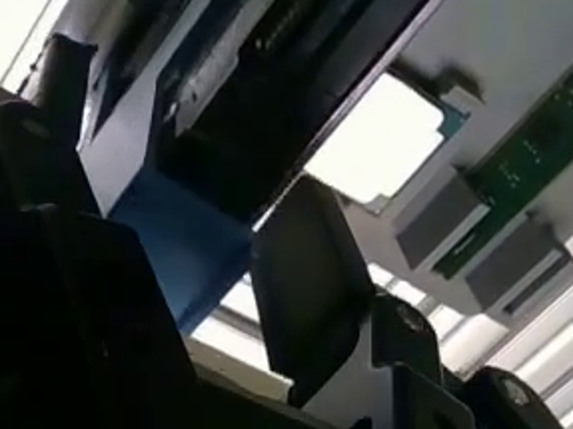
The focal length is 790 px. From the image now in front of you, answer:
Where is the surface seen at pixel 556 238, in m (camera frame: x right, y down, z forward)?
(0.097, 0.008, 0.310)

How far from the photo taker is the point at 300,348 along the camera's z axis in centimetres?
13.2

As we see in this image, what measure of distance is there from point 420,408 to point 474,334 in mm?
264

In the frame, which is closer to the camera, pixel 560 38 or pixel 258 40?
pixel 258 40

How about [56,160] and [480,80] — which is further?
[480,80]

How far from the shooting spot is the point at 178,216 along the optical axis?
113 millimetres

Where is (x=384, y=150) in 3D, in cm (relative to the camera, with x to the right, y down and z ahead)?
(3.2, -2.2, 27.4)

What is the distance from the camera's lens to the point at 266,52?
0.349ft

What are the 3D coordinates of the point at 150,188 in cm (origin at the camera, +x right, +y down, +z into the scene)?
(-1.9, -0.4, 11.1)

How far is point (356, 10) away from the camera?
10.3cm

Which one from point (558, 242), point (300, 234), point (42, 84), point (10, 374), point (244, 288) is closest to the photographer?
point (10, 374)

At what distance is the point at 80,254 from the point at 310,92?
40 millimetres

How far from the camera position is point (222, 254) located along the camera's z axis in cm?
11.6

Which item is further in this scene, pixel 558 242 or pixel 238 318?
pixel 238 318

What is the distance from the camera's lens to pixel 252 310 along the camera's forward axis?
33.5cm

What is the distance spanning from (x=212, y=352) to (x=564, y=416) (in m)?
0.167

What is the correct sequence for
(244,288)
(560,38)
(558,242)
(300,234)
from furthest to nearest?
(244,288) → (558,242) → (560,38) → (300,234)

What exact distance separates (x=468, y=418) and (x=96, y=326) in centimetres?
4.9

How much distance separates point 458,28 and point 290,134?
17.2 cm

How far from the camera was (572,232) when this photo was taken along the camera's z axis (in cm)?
31.9

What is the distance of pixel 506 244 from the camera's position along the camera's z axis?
0.309 meters

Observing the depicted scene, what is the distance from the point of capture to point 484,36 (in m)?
0.270

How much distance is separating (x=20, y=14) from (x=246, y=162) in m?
0.168
